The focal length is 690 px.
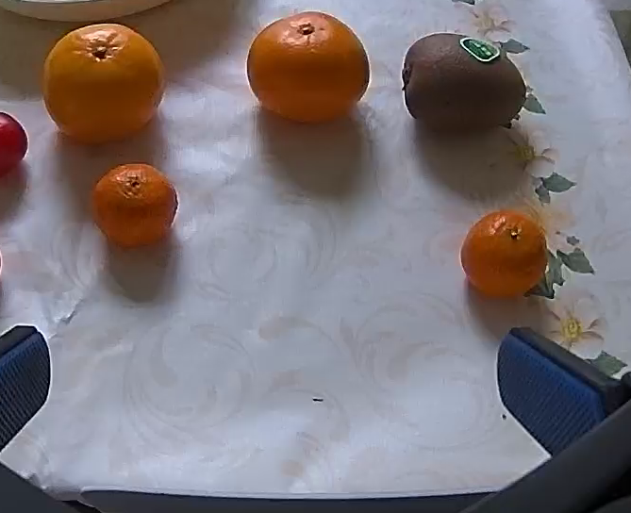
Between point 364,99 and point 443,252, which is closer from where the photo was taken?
point 443,252

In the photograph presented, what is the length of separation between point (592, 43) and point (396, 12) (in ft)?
0.385

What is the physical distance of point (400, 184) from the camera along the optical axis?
0.322 metres

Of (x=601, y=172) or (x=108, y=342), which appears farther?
(x=601, y=172)

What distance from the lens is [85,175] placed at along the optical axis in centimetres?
30.9

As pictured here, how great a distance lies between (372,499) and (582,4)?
1.037 feet

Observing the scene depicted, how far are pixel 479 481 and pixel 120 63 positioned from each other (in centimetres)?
22.6

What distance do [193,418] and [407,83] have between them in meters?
0.182

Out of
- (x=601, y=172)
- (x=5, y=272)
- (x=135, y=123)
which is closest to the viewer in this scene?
(x=5, y=272)

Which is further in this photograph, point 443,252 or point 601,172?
point 601,172

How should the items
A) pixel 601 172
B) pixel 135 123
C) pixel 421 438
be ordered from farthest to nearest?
pixel 601 172
pixel 135 123
pixel 421 438

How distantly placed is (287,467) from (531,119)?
21.6cm

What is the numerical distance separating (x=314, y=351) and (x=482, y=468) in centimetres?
8.0

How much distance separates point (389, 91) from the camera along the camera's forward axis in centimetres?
35.0

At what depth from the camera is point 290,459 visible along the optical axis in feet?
0.827

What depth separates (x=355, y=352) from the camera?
0.278m

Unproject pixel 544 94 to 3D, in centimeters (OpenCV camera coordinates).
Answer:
(12.5, -8.4, 35.9)

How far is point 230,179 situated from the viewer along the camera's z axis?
315mm

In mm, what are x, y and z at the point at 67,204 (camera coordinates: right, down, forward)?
(-110, -22, 300)

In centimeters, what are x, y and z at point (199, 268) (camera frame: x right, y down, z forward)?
(-4.8, 0.5, 29.1)

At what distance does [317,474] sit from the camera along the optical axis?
9.81 inches

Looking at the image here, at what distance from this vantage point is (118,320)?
275 millimetres

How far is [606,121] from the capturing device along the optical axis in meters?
0.345
